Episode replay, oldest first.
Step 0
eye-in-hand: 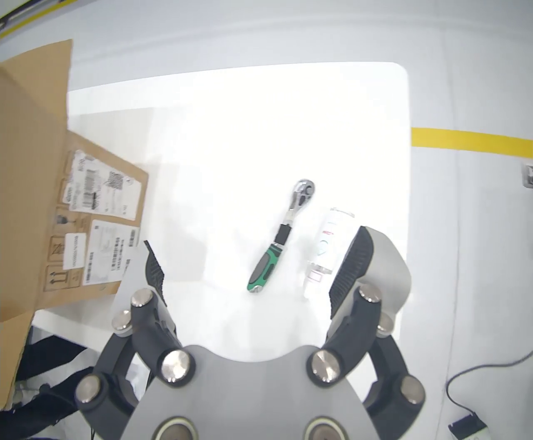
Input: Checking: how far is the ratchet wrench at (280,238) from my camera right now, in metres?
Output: 0.318
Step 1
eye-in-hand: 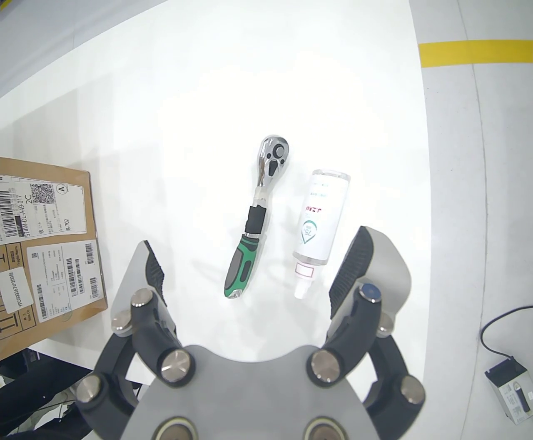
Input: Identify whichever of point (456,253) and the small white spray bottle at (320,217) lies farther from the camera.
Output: point (456,253)
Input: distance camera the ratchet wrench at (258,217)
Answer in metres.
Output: 0.236
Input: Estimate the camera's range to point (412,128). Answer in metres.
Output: 0.204
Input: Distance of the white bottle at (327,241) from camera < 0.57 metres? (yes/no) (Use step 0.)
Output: yes
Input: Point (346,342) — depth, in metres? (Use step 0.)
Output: 0.068
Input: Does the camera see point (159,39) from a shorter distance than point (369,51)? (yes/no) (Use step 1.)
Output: no
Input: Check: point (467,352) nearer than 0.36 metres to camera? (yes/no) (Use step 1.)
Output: no
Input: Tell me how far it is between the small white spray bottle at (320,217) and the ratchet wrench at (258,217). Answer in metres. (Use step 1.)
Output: 0.071
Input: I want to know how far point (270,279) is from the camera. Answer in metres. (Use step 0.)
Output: 0.332
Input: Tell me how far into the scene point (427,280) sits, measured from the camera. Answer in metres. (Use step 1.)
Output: 0.211
